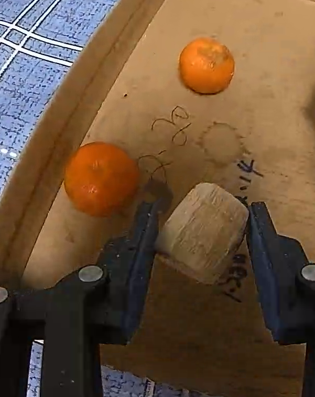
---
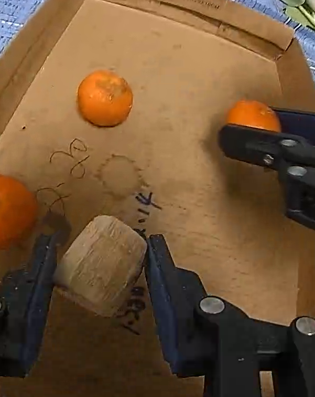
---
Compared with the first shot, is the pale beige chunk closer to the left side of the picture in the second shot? Yes.
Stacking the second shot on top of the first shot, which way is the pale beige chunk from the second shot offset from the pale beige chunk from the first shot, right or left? Left.
